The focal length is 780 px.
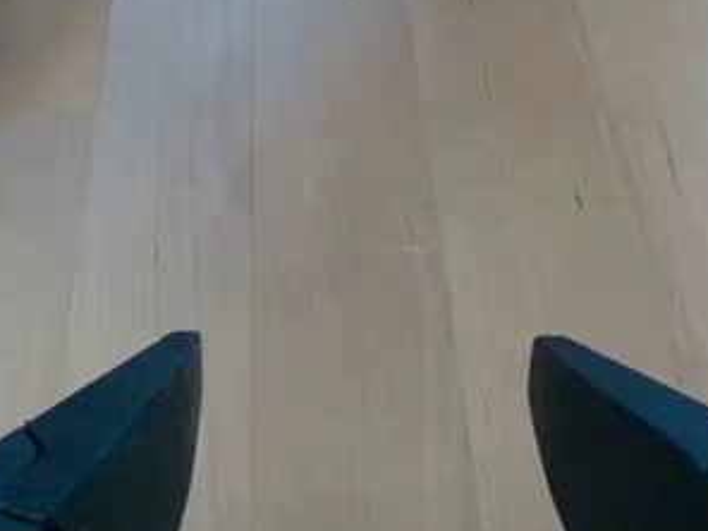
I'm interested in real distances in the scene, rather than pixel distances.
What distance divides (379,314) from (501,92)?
73 millimetres

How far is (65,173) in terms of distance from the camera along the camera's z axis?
8.27 inches

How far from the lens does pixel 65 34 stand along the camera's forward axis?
23.6cm

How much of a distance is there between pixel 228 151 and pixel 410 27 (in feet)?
0.21

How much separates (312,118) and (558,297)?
81mm

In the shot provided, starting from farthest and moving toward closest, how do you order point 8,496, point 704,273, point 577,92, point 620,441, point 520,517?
1. point 577,92
2. point 704,273
3. point 520,517
4. point 620,441
5. point 8,496

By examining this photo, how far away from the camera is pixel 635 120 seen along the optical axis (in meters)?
0.20

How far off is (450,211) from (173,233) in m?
0.07

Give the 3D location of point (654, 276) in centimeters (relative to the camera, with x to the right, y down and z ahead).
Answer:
(6.8, 0.2, 18.4)

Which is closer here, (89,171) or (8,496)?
(8,496)

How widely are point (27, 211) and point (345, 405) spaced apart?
10.3cm

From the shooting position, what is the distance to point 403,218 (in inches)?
7.68

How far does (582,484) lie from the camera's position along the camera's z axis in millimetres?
93

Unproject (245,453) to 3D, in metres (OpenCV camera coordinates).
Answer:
(-0.024, 0.041, 0.170)

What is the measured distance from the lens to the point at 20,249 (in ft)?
0.65

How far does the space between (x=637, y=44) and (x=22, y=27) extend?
0.611 ft

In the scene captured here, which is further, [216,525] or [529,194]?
[529,194]

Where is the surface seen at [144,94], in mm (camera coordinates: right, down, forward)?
(-62, -50, 221)

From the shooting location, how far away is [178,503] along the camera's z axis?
0.304 ft

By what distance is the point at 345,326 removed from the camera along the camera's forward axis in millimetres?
183

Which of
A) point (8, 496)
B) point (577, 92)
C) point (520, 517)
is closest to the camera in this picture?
point (8, 496)

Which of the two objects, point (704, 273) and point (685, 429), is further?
point (704, 273)

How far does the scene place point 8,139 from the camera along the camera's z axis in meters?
0.22
